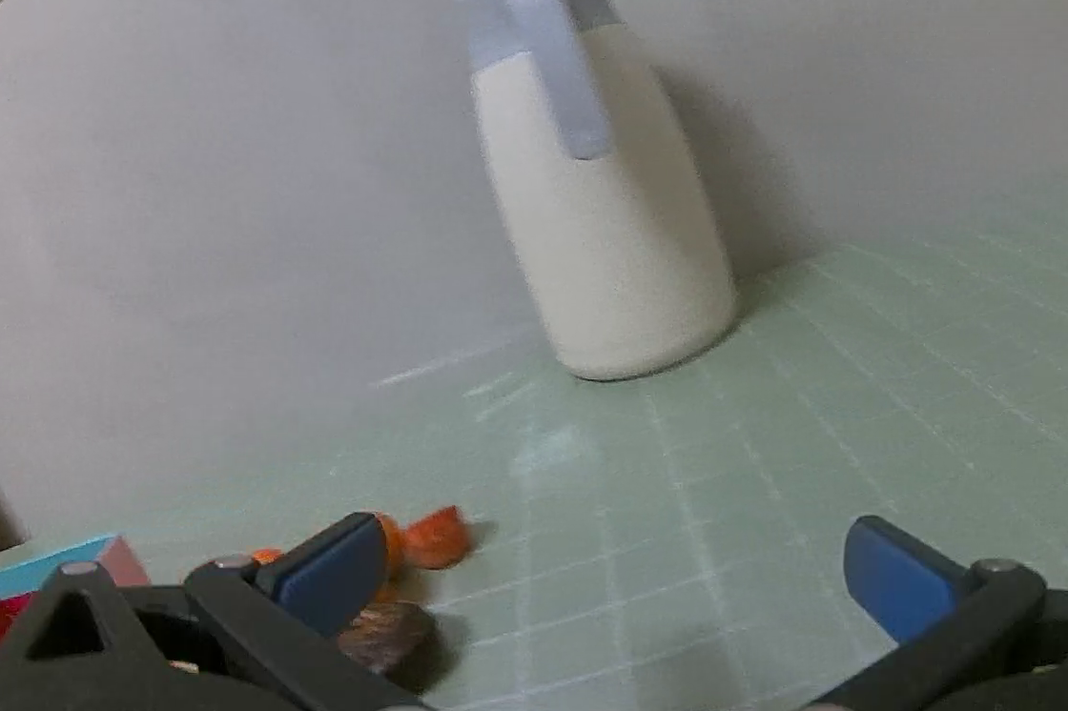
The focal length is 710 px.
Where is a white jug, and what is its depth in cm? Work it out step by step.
Position in the image: (600, 194)
Edge pixels: (495, 194), (679, 127)
Size in pixels = √((679 - 495)² + (194 - 127)²) = 196 px
True size ≈ 12.0 cm
Distance = focal length · true size / size in pixels = 710 · 12.0 / 196 = 43.5 cm
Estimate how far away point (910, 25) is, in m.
0.500
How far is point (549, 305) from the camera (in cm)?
44.6
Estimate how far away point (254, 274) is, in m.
0.538
